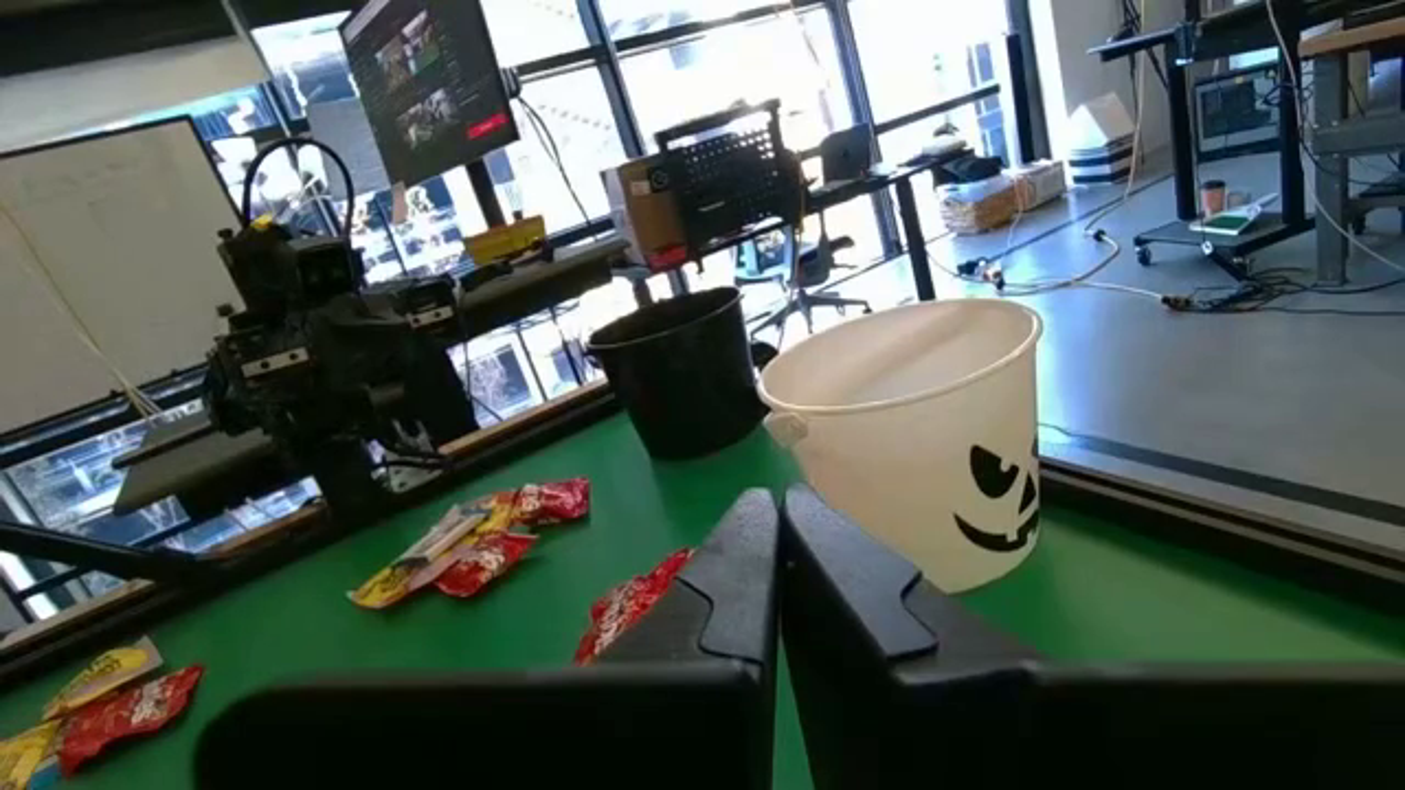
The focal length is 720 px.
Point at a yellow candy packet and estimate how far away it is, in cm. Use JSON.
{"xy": [475, 518], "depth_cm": 60.4}
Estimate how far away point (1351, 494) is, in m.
1.650
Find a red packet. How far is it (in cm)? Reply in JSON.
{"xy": [607, 615], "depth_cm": 41.3}
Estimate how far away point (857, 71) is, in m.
4.340
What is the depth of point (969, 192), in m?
4.680
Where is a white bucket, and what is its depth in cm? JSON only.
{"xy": [958, 497], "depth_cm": 33.7}
